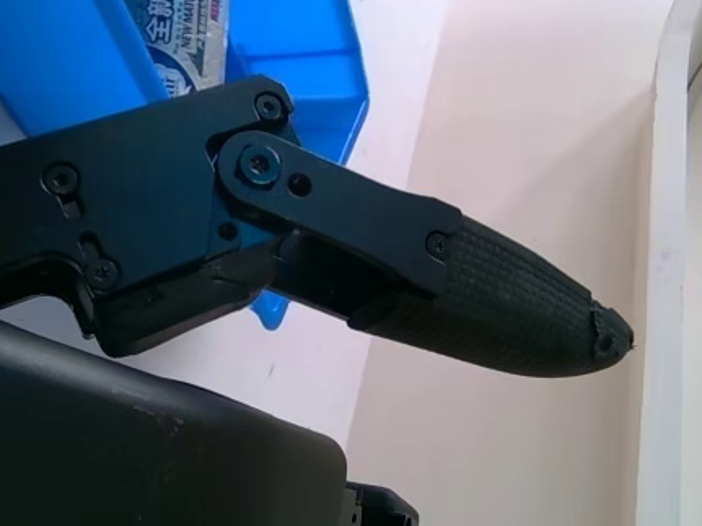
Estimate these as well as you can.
**Camera distance of the point at <377, 199>?**
The depth is 9.5 cm.

**Camera distance of the point at <261, 171>?**
The depth is 9.0 cm.

**Camera distance of the point at <676, 131>?**
The depth is 60.5 cm.

**Camera distance of the point at <513, 469>?**
The depth is 63.0 cm.

